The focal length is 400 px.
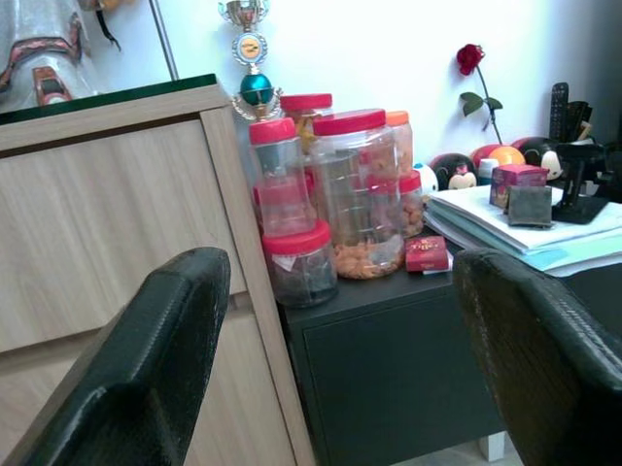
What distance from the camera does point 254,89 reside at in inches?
30.66

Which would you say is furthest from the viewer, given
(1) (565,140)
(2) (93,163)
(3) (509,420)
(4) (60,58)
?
(1) (565,140)

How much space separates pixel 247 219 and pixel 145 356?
0.265m

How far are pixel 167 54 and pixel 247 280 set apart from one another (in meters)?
0.546

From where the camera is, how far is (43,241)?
29.4 centimetres

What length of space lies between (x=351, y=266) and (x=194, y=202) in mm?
368

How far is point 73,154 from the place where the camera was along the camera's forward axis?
0.280 m

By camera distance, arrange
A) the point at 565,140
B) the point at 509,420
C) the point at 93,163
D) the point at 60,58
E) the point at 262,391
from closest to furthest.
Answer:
the point at 509,420 < the point at 93,163 < the point at 262,391 < the point at 60,58 < the point at 565,140

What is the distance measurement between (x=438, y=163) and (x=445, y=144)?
0.086m

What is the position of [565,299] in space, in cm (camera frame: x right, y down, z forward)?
(4.3, 1.2, 6.7)

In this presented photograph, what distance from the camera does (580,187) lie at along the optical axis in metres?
0.578

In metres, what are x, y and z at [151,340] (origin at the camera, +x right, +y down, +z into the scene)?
(-0.025, 0.017, 0.061)

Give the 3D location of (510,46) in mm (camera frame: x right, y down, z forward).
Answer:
(444, -413, 885)

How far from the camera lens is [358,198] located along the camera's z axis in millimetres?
617

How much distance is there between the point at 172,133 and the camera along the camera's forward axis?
0.290 m

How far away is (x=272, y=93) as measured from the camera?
0.799 metres

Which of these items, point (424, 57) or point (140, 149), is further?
point (424, 57)

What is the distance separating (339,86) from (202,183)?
2.076 ft

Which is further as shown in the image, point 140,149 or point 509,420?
point 140,149

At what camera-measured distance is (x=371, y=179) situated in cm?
60.6

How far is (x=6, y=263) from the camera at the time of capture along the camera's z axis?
0.962ft

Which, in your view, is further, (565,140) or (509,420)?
(565,140)

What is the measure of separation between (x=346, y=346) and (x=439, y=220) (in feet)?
1.063
